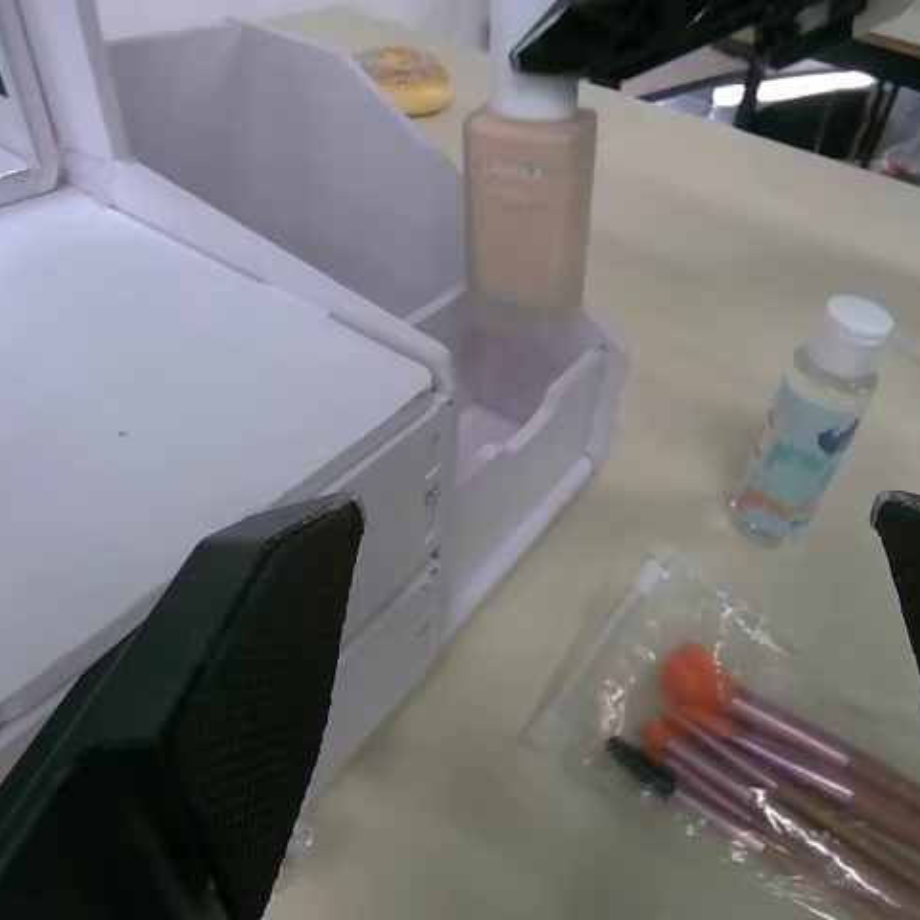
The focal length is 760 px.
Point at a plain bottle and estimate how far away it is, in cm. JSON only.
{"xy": [827, 391], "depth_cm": 25.6}
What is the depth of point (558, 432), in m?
0.263
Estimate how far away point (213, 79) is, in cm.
27.5
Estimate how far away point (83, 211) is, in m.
0.196
